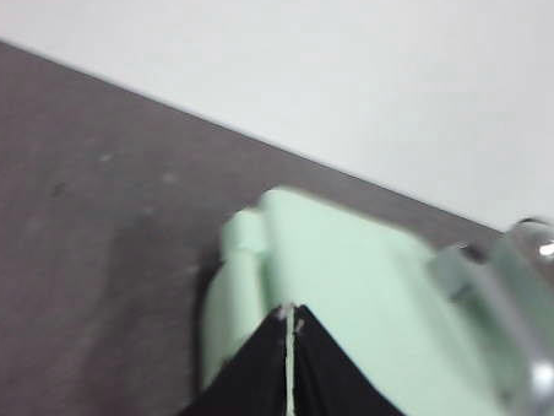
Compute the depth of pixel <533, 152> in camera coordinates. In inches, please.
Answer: About 33.5 inches.
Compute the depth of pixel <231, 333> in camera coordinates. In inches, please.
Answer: About 12.7 inches.
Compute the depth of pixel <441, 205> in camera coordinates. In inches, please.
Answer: About 34.6 inches.
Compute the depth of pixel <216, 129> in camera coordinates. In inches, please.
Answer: About 28.9 inches.
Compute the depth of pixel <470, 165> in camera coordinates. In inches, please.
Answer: About 33.3 inches.
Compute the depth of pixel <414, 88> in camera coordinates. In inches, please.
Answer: About 30.1 inches.
